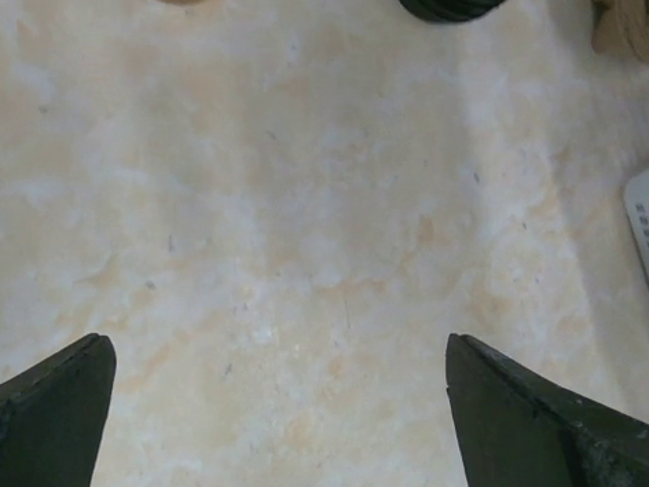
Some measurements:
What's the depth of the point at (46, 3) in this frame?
30.8 cm from the camera.

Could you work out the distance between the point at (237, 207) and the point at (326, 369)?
Approximately 11.8 cm.

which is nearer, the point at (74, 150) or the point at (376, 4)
The point at (74, 150) is nearer the lens.

